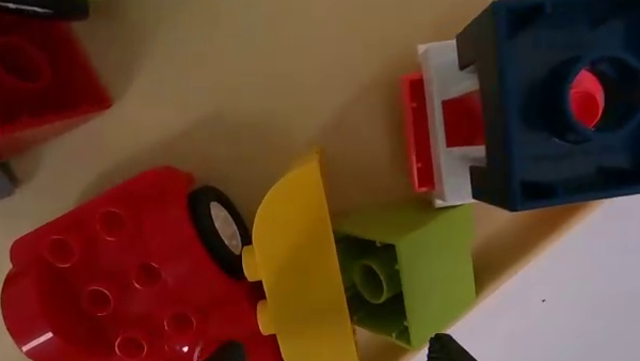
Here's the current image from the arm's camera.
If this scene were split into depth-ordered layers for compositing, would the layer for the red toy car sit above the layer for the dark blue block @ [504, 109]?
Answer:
no
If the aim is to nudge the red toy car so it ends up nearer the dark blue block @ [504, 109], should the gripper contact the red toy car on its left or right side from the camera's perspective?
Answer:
left
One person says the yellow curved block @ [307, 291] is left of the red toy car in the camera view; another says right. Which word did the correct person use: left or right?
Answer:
right
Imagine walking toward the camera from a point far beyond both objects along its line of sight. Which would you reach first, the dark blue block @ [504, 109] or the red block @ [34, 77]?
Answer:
the red block
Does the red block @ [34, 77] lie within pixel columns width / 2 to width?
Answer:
no
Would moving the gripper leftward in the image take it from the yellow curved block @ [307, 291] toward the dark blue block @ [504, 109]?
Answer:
no
